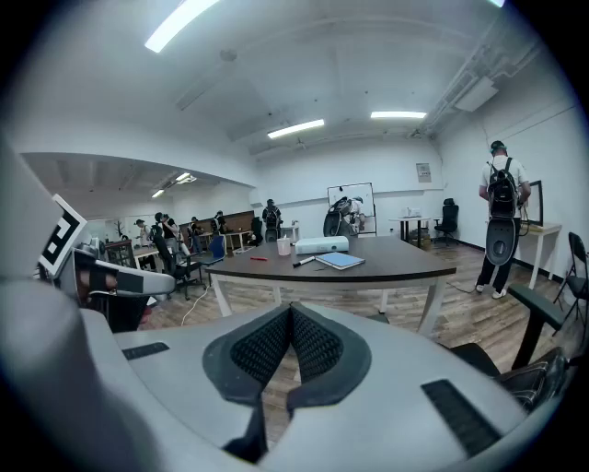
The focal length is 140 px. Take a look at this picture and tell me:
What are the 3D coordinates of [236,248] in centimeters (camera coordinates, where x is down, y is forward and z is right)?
(51.4, 469.8, -202.2)

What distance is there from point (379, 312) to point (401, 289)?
56.2 centimetres

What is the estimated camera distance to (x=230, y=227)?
4.792 m

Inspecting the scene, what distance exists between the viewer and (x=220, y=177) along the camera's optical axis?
298.7 cm

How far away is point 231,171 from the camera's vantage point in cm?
324.6

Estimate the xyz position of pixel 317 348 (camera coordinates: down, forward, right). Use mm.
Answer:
(66, 66, 14)

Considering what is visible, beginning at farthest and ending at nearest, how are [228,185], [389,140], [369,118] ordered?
[228,185]
[389,140]
[369,118]

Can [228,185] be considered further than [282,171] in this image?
Yes

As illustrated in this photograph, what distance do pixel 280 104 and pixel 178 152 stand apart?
2.270 m

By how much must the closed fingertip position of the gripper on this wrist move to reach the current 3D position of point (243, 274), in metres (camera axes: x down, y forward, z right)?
(0.140, 0.524, -0.231)

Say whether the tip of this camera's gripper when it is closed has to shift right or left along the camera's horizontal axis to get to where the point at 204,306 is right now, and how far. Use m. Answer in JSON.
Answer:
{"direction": "left", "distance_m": 1.169}

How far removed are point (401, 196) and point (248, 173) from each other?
4426 mm

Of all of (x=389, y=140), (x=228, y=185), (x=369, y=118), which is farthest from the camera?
(x=228, y=185)

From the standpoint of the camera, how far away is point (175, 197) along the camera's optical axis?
5385 millimetres

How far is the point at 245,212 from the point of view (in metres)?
4.565

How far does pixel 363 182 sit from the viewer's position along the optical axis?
342.6 cm

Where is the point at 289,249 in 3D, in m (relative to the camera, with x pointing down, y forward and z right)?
(0.101, 0.899, -0.024)

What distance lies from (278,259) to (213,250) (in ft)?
7.132

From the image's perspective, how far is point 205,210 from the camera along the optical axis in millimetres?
5006

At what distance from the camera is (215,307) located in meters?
1.529

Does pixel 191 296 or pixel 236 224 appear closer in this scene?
pixel 191 296

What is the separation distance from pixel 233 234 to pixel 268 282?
13.580 ft

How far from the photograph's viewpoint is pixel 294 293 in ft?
5.873

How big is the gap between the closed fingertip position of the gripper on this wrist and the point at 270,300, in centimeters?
177.2

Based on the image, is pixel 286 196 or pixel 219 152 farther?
pixel 286 196

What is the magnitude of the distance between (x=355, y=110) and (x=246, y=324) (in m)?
3.989

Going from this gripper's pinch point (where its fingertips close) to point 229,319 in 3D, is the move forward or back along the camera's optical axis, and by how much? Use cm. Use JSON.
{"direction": "back", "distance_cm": 3.4}
